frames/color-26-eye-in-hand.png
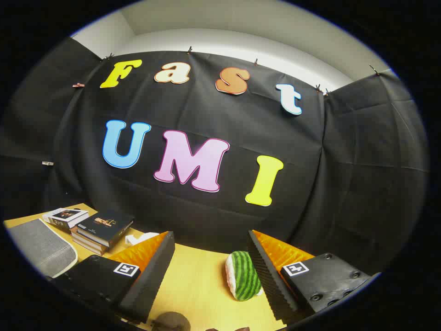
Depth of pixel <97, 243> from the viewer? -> 31.8 cm
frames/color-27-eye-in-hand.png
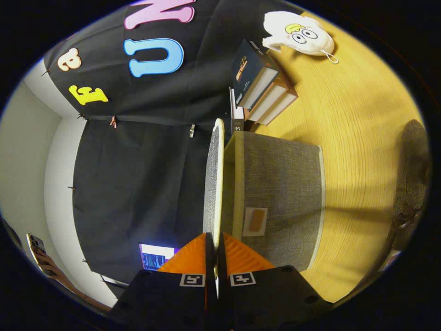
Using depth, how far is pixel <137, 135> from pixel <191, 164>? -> 53.9 cm
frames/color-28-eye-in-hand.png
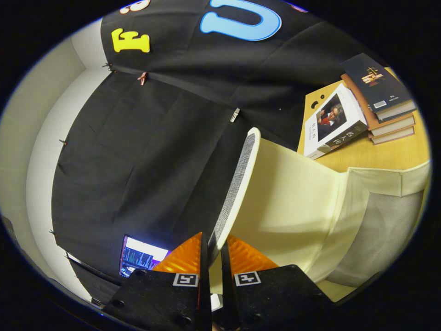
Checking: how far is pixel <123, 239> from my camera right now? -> 58.3 cm
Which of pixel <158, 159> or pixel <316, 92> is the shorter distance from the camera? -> Pixel <316, 92>
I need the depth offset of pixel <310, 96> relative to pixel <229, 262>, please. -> 50.2 cm
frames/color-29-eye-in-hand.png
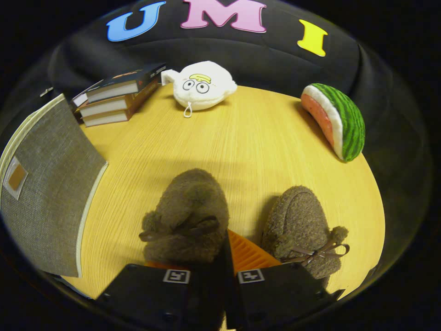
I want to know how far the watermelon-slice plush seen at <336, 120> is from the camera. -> 24.2 cm
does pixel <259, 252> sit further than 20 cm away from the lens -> Nope
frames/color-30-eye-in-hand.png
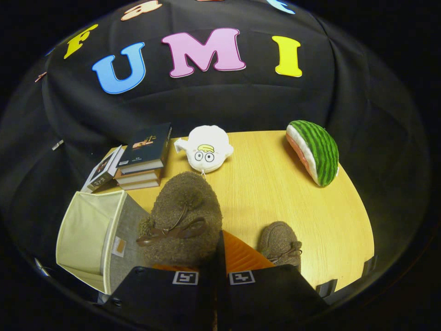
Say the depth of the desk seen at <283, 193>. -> 40.5 cm
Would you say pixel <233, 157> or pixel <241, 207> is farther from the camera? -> Pixel <233, 157>
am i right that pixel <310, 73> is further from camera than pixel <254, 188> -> Yep
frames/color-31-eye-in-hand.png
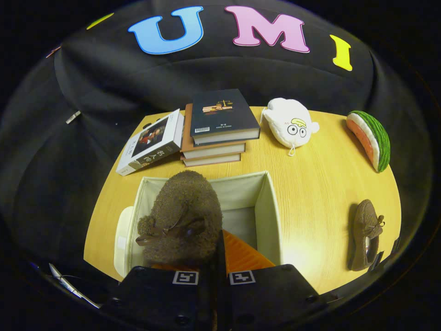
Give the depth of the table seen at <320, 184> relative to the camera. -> 34.5 cm
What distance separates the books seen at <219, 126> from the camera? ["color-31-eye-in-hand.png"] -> 35.0 cm
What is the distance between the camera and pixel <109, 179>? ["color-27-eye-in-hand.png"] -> 96.8 cm
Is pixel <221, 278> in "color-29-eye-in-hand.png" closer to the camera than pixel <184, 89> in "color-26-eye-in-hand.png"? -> Yep
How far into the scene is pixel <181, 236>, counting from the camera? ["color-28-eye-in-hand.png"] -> 77.5 cm
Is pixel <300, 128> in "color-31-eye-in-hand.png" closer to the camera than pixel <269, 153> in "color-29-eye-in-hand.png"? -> Nope
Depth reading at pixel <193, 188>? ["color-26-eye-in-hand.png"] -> 76.5 cm
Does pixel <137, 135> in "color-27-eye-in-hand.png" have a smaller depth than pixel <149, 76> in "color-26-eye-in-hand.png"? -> Nope
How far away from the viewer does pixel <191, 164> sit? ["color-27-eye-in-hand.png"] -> 108.5 cm
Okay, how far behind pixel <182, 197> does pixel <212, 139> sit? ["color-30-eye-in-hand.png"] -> 34.7 cm
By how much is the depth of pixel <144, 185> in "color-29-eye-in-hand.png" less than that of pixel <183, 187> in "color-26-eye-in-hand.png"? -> 55.4 cm
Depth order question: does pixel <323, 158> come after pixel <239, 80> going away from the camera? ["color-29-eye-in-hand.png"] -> Nope
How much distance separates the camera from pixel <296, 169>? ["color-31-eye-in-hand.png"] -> 38.9 cm
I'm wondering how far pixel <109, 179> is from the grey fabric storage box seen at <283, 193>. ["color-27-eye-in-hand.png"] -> 125.0 cm
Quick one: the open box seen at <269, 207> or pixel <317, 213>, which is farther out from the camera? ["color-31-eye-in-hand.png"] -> Pixel <317, 213>
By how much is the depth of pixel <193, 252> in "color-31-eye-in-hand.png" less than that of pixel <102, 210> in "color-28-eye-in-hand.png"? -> 59.3 cm
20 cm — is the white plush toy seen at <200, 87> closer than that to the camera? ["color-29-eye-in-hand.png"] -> Nope
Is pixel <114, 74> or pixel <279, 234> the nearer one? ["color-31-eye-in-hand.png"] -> Pixel <279, 234>
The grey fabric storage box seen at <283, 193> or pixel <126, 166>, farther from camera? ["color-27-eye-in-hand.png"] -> Pixel <126, 166>
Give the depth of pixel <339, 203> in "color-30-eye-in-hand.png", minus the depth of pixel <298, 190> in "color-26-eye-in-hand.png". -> -48.1 cm
